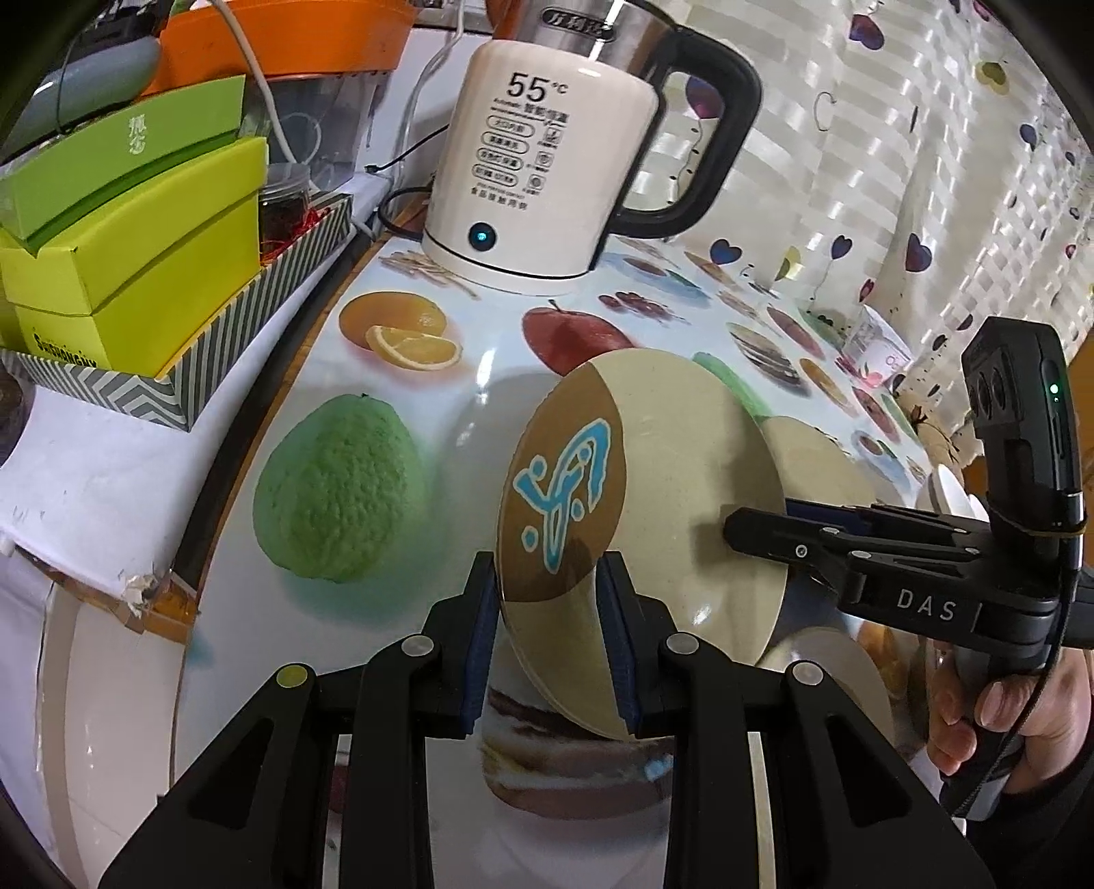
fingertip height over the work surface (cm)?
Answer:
3.6 cm.
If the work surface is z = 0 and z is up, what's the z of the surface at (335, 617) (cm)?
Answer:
0.0 cm.
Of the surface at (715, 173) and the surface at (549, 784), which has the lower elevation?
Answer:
The surface at (549, 784).
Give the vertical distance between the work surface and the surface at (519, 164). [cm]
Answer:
9.3 cm.
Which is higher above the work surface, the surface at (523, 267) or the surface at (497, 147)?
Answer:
The surface at (497, 147).
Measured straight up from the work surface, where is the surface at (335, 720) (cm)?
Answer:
6.7 cm.
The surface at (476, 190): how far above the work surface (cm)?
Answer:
6.7 cm.
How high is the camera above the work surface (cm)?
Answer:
15.5 cm.
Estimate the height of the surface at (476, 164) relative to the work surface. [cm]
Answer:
8.4 cm.
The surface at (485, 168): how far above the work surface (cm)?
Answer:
8.3 cm.
